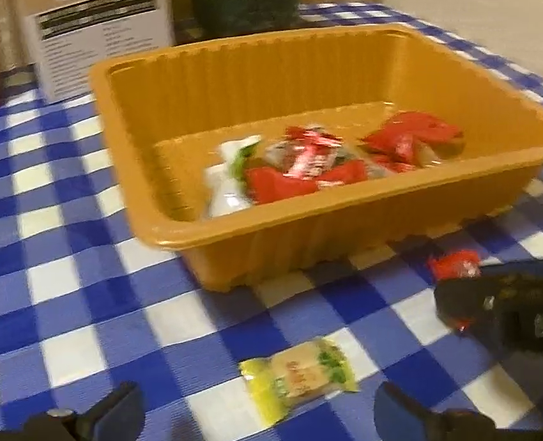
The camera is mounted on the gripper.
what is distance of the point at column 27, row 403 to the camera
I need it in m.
0.178 meters.

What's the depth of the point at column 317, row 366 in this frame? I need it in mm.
192 millimeters.

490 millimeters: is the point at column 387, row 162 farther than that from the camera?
No.

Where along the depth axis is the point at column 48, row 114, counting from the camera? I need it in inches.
15.1 inches.

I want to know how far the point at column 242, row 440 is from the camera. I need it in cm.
17.4 centimeters.

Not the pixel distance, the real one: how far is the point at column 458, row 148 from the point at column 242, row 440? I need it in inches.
10.4 inches.

